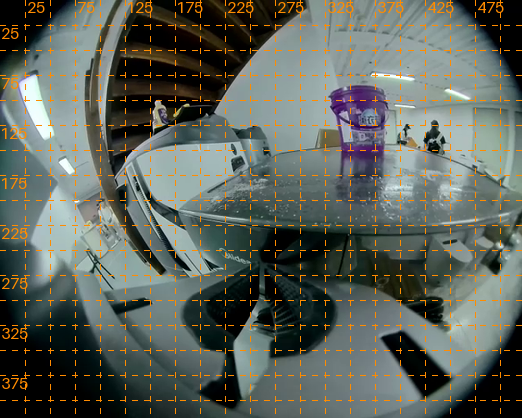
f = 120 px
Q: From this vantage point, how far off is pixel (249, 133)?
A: Roughly 98.9 cm.
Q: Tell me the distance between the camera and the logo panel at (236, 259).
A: Roughly 12.8 cm.
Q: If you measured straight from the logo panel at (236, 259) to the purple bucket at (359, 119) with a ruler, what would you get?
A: Roughly 39.9 cm.
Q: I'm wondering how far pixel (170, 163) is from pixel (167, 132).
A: Roughly 11.3 cm.
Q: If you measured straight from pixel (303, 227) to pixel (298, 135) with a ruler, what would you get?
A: Roughly 138.0 cm.
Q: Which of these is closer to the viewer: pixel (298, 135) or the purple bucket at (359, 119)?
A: The purple bucket at (359, 119).
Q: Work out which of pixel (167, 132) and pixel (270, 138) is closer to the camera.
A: Pixel (167, 132).
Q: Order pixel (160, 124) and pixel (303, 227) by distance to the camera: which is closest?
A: Pixel (303, 227).
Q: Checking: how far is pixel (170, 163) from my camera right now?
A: Roughly 32.8 cm.
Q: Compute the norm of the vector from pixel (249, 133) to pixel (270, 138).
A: Roughly 38.1 cm.
